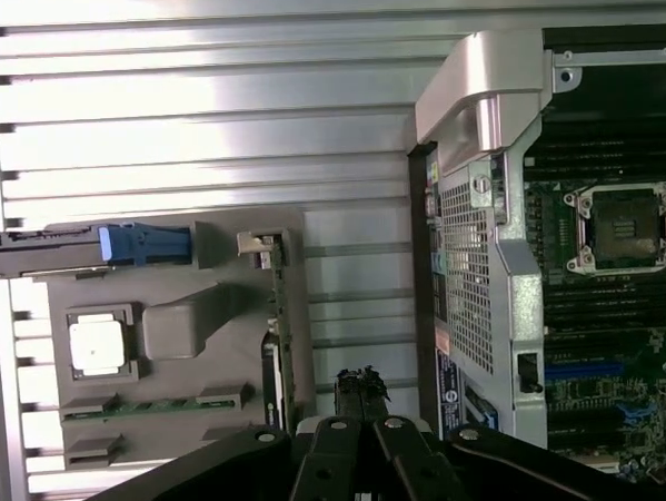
the gpu at pixel (276, 320) camera distance (cm):
29.7
the spot at (579, 367) distance to camera (cm):
36.3
distance camera to the spot at (340, 27) (cm):
37.3
